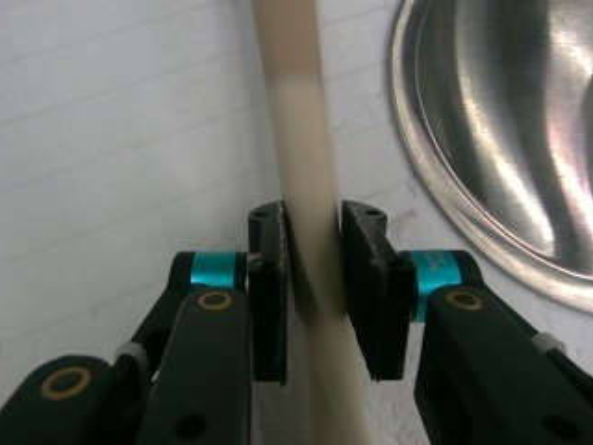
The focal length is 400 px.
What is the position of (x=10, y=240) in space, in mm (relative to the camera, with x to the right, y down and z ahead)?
(-77, 5, 103)

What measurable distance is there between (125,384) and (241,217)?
64mm

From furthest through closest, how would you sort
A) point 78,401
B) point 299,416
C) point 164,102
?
point 164,102 → point 299,416 → point 78,401

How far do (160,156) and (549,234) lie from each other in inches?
4.48

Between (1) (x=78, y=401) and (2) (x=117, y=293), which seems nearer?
(1) (x=78, y=401)

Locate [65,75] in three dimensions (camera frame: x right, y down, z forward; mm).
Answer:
(-70, -45, 117)

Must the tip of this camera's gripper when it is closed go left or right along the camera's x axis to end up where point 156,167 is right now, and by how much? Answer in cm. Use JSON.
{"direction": "left", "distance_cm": 4.2}

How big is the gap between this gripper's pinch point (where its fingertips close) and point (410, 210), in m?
0.04

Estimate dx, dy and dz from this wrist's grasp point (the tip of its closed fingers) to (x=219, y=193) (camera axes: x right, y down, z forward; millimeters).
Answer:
(-24, -17, 2)

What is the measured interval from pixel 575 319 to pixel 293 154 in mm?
96

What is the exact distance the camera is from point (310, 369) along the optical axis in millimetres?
92

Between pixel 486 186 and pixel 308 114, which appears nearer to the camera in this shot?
pixel 308 114

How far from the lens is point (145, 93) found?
0.392 ft

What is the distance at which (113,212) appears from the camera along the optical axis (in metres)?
0.11

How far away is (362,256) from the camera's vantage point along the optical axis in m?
0.08

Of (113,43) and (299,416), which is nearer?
(299,416)

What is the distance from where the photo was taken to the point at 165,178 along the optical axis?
0.11 metres

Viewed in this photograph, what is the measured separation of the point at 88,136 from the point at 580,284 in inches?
5.86

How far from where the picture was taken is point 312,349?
9.1 centimetres

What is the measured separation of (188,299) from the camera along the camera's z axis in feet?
0.22

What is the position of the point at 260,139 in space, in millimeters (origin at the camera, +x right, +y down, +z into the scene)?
(-11, -25, 121)

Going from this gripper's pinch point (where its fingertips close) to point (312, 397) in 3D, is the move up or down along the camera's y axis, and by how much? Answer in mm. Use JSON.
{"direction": "down", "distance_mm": 32}

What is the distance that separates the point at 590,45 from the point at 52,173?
0.553 ft

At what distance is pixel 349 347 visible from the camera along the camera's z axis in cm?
9.1

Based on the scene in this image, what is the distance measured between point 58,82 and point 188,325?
9.8 cm

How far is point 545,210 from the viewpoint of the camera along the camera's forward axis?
11.9cm

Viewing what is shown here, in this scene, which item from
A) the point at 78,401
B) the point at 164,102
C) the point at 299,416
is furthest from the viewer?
the point at 164,102
